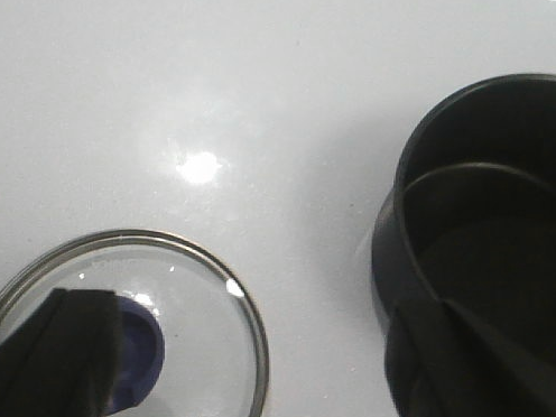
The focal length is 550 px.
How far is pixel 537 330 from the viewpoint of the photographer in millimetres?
333

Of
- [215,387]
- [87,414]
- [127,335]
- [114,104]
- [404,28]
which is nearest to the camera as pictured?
[87,414]

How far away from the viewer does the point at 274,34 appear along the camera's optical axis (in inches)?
16.28

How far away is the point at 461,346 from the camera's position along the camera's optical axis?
0.10m

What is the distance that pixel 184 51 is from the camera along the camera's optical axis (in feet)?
1.32

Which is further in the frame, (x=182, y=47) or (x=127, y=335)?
(x=182, y=47)

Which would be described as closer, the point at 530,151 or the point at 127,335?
the point at 127,335

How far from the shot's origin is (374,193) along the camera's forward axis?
1.205 feet

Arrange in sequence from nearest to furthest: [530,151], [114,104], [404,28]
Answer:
[530,151] < [114,104] < [404,28]

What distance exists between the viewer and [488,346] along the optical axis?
0.307ft

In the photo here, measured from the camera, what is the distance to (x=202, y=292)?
0.33 meters

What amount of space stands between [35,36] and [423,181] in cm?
29.3

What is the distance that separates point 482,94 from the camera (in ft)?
0.98

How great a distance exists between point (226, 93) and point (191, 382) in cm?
19.7

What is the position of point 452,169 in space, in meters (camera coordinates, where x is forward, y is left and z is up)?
(0.367, -0.114, 0.025)

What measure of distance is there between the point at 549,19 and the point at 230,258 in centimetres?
30.7

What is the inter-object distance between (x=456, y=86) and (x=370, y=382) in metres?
0.22

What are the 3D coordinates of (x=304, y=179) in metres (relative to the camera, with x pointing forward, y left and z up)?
(0.368, -0.018, 0.019)

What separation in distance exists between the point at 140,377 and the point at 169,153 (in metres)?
0.16

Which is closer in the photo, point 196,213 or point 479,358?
point 479,358

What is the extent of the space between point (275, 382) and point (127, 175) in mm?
162

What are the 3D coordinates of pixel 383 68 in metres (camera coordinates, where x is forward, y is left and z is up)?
(0.407, -0.077, 0.102)

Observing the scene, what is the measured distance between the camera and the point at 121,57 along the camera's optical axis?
1.300 feet
